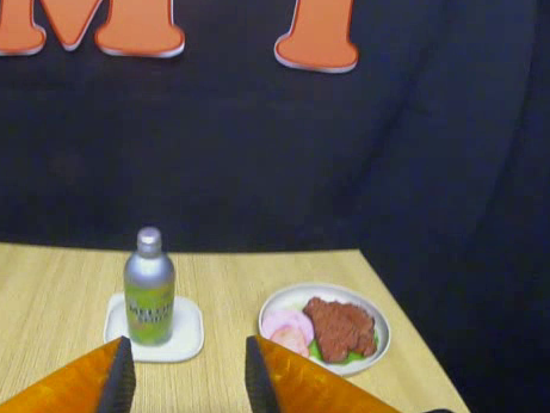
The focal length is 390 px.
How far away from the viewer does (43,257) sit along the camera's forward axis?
61.4 cm

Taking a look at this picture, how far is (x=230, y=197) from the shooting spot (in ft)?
2.495

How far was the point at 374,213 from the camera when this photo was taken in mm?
860

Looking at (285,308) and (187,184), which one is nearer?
(285,308)

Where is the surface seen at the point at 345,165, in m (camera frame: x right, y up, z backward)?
(0.141, 0.090, -0.764)

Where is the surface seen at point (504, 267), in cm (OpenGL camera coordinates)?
(49.6, -15.3, -72.2)

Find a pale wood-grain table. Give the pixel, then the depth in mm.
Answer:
(61, 299), 529 mm

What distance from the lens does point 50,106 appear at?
23.21 inches

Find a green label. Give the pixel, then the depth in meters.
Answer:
(149, 287), 0.416 meters

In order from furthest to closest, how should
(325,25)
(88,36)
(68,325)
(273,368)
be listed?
(325,25)
(88,36)
(68,325)
(273,368)

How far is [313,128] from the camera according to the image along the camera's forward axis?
706 mm

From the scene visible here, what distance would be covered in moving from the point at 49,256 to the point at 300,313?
45.4cm

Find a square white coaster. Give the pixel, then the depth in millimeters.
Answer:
(180, 343), 493 millimeters

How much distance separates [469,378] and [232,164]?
0.811 meters

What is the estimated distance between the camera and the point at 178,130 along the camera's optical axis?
662 millimetres

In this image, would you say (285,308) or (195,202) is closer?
(285,308)

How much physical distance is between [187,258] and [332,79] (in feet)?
1.469

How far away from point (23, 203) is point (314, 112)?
61.9cm

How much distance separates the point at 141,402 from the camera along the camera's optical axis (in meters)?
0.393

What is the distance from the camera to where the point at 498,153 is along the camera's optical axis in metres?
0.720
